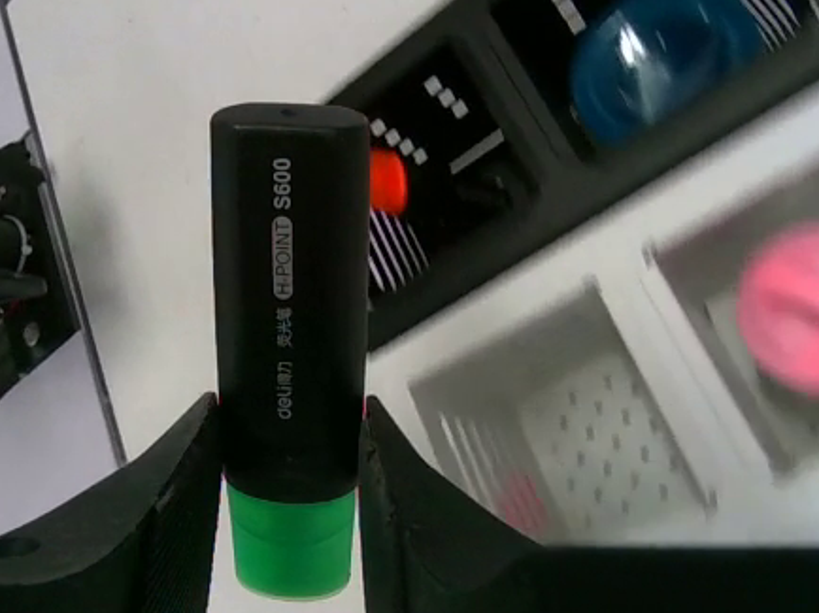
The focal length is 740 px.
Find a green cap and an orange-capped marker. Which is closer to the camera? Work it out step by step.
Green cap: pixel (293, 547), depth ≈ 14.4 cm
Orange-capped marker: pixel (389, 176), depth ≈ 31.1 cm
Comparison: 14.4 < 31.1
Closer to the camera: green cap
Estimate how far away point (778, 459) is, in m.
0.201
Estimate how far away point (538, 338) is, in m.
0.271
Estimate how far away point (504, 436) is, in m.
0.326
